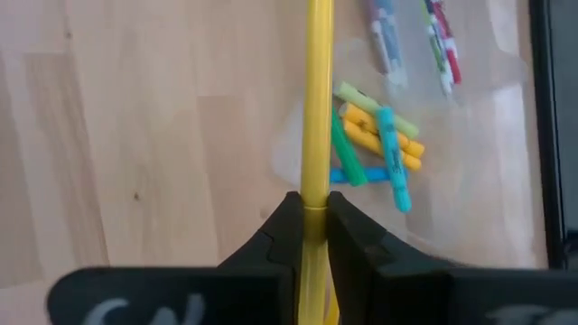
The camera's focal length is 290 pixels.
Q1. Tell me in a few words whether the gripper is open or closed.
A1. Closed around an object

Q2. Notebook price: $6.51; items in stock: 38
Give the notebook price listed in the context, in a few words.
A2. $6.51

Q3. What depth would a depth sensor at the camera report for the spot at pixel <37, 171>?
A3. about 0.254 meters

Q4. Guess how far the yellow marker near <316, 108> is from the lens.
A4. about 0.109 meters

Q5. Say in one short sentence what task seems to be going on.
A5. The gripper seems to be picking up or moving a yellow stick-like object near some colourful pens or sticks.

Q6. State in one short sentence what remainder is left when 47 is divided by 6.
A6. Dividing 47 by 6 leaves a remainder of 5.

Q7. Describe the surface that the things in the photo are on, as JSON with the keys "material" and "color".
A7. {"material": "wood", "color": "light brown"}

